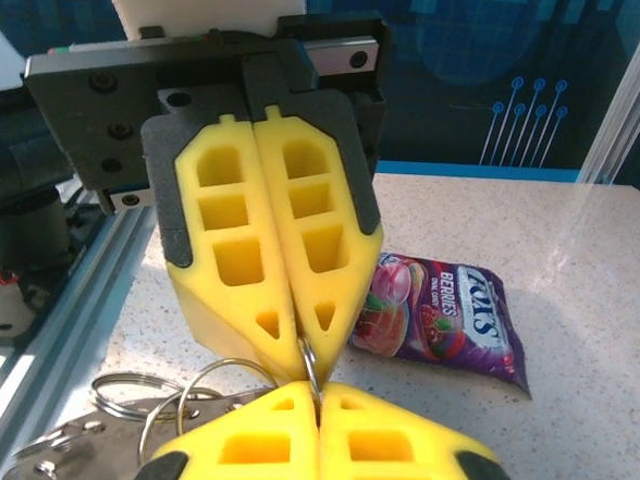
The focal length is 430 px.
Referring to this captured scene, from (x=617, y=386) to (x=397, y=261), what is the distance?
0.633ft

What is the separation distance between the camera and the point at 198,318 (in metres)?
0.097

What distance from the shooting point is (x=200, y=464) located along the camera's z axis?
60 millimetres

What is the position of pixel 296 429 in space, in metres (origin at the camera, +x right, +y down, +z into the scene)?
(-0.004, 0.032, 0.070)

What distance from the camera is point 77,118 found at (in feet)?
0.366

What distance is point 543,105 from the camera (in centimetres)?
68.0

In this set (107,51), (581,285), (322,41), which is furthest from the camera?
(581,285)

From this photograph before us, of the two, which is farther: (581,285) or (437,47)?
(437,47)

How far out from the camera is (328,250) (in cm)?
10.5

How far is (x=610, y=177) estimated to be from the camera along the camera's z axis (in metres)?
0.724

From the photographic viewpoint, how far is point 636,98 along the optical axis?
655 mm

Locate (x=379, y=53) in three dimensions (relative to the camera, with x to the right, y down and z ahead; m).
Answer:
(0.019, -0.060, 0.139)

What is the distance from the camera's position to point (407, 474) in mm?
58

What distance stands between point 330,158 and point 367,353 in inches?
9.83

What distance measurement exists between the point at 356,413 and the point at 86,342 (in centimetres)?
31.8

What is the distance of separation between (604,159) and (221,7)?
774 mm

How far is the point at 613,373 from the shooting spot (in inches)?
13.28

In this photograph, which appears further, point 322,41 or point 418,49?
point 418,49

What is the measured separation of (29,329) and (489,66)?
2.158ft

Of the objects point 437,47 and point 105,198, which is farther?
point 437,47

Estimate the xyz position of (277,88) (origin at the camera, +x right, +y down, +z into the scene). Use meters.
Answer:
(-0.011, -0.039, 0.111)

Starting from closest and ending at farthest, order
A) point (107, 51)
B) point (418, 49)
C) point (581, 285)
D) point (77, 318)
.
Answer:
1. point (107, 51)
2. point (77, 318)
3. point (581, 285)
4. point (418, 49)

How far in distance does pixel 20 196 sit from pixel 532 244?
0.509 metres
